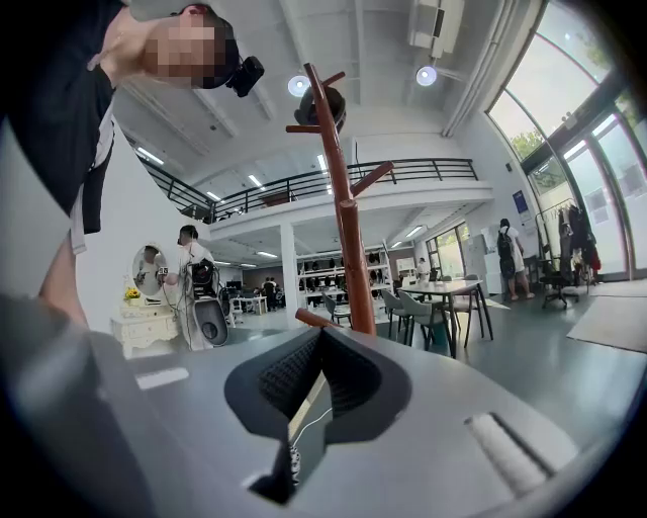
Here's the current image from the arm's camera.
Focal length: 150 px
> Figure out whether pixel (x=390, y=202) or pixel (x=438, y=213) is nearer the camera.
Pixel (x=390, y=202)
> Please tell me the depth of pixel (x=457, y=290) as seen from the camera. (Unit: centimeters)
123 cm
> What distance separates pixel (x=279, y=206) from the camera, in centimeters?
326 cm
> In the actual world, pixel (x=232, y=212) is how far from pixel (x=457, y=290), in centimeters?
521 cm
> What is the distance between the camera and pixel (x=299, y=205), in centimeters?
317 cm
